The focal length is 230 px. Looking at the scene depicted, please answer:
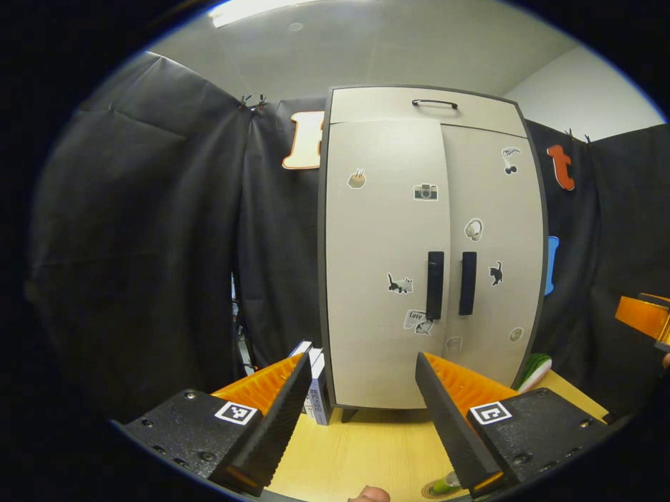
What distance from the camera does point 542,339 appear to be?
0.654m

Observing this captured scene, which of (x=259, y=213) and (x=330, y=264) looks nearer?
(x=330, y=264)

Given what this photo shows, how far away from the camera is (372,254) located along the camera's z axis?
1.443ft

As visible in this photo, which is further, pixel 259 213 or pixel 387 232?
pixel 259 213

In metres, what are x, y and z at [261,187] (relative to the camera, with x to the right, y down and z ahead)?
(-0.299, -0.288, 0.858)

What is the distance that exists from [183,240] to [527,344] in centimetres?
96.8

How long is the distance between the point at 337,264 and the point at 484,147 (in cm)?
43.6

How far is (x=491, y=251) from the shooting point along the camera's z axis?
0.382 meters

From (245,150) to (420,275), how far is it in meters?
0.873

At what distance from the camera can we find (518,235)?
0.365 m

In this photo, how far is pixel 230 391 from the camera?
3.41 inches

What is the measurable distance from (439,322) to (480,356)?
155mm

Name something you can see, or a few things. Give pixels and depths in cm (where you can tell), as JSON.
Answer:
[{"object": "tall cabinet", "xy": [431, 261], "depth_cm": 40.3}, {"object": "coaster", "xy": [428, 490]}, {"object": "worktop", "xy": [367, 453]}]

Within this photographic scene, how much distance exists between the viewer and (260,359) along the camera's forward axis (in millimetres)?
908

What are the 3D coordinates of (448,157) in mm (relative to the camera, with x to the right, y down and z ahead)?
(230, -227, 398)

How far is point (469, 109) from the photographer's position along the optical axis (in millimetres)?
379

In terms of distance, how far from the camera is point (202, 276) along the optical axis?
2.160ft

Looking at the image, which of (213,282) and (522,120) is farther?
(213,282)
